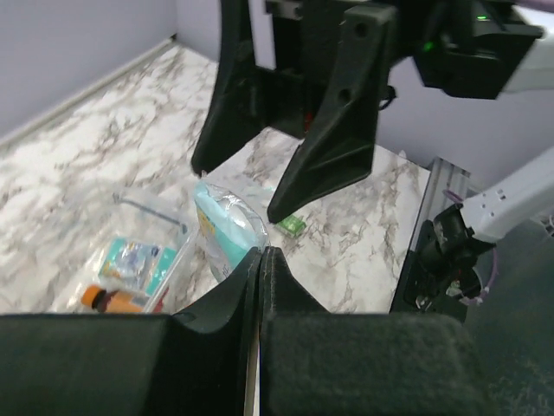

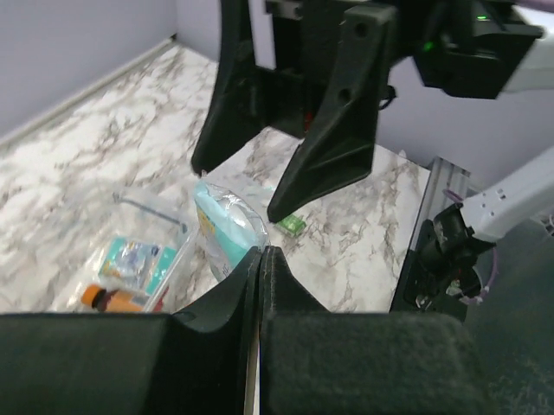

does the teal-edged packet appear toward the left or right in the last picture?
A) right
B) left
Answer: B
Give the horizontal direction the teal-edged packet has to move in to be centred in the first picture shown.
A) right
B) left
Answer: A
